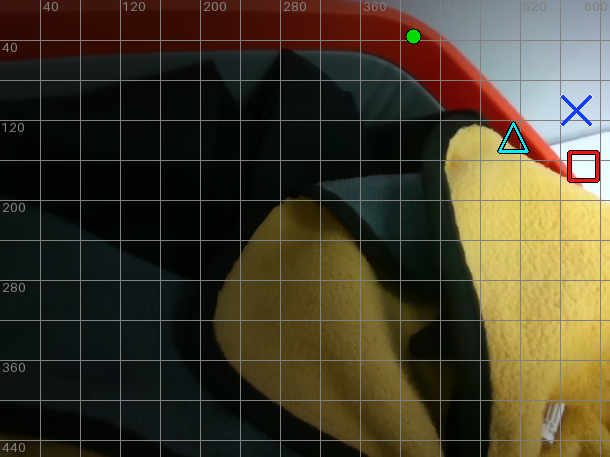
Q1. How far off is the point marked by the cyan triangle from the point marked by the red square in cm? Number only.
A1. 42.6

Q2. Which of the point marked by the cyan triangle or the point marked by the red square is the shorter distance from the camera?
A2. point marked by the cyan triangle

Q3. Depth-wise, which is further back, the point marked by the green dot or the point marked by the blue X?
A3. point marked by the blue X

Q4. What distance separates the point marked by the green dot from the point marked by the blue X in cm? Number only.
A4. 36.6

